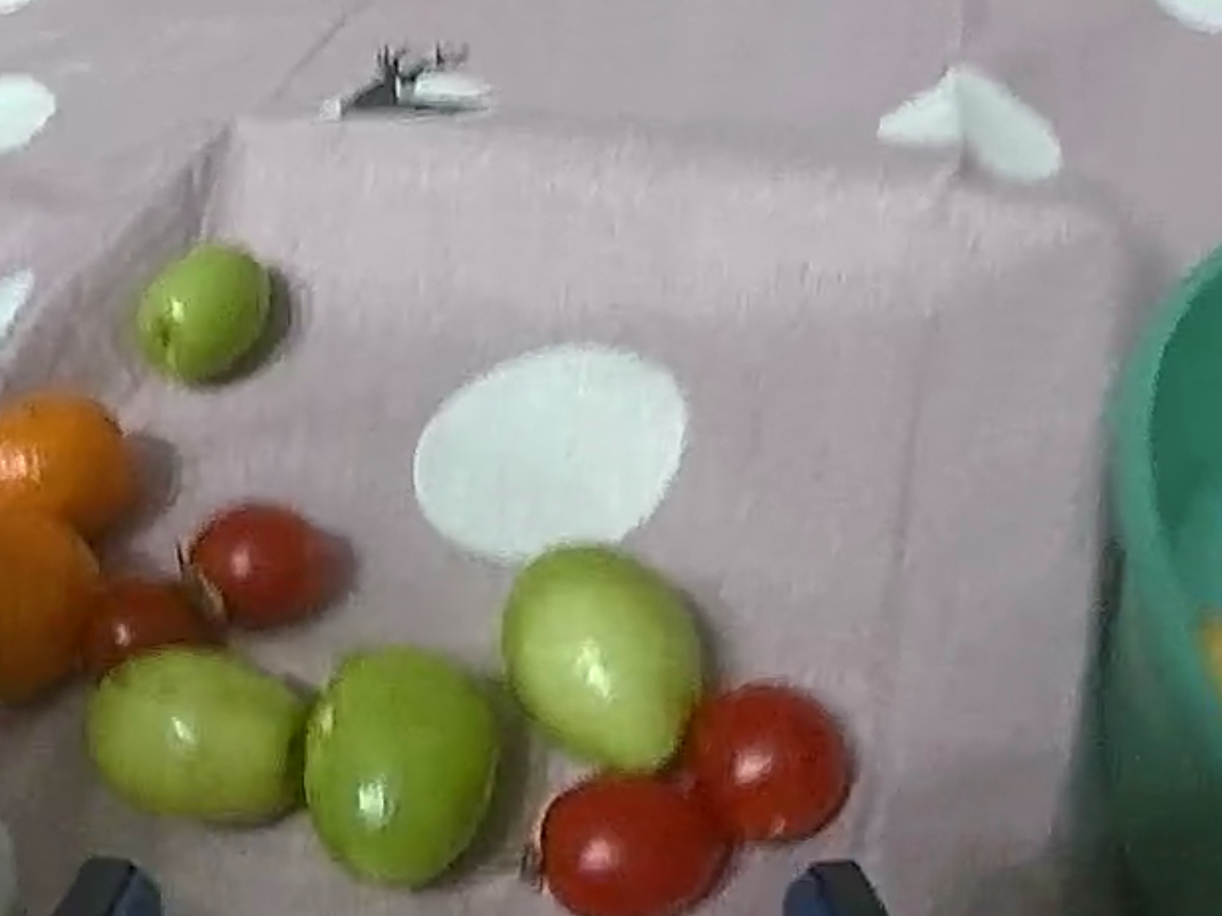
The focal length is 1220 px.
Q: If the big green fruit located at (x=396, y=744) were dragged vertically to the bottom of the photo, would the bottom-right quarter contain it?
A: No.
Q: Would the big green fruit located at (x=396, y=744) be right of centre in a horizontally flipped copy of this image?
A: Yes.
